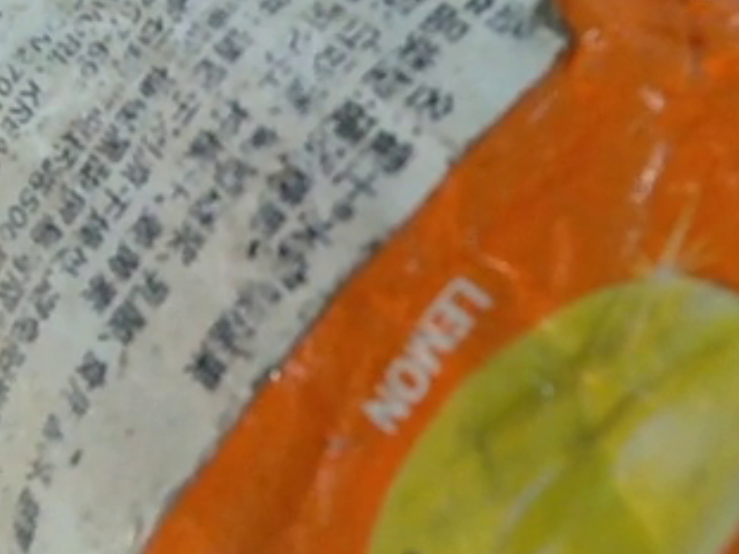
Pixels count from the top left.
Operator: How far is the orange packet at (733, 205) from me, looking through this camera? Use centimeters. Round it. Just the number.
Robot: 5
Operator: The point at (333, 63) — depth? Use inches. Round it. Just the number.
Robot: 2
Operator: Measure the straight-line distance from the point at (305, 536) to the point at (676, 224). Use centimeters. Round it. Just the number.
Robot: 3
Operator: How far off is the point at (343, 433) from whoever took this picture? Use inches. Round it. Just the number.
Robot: 2
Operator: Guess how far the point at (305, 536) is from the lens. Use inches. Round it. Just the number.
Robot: 2
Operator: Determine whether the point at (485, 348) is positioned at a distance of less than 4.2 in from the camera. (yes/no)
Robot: yes
